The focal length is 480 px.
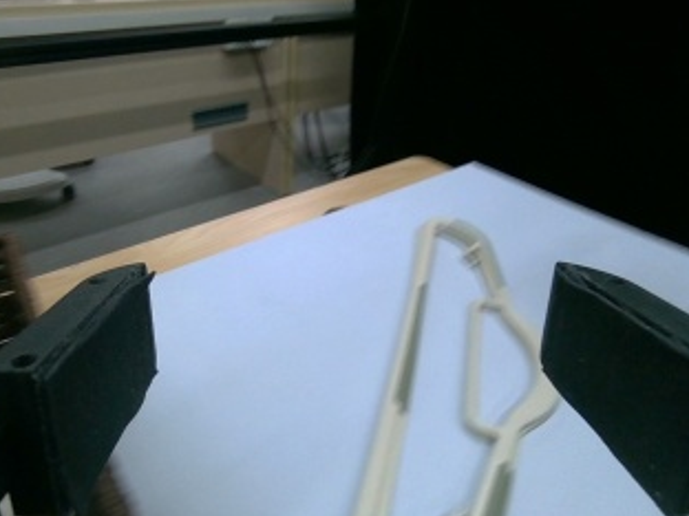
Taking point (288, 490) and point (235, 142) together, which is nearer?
point (288, 490)

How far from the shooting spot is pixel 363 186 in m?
0.708

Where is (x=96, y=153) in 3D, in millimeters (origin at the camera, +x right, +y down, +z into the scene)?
(-738, -312, 1358)

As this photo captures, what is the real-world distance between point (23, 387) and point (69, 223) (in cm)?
181.7

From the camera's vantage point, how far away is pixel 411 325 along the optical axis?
434 millimetres

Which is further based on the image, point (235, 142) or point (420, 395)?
point (235, 142)

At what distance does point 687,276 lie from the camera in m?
0.541

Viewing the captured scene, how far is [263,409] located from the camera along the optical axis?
345 millimetres

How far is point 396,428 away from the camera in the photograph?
341 mm

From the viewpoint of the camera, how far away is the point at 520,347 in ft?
1.397

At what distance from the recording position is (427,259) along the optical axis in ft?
1.710

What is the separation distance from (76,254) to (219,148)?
89.7 cm

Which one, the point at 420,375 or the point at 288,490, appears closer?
the point at 288,490

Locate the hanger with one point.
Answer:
(411, 336)

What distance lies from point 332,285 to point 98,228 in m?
1.424

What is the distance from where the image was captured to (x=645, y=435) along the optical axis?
7.6cm

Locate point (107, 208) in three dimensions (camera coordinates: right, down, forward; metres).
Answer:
(-0.893, -0.187, 1.724)

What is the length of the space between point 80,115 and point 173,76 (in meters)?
0.295
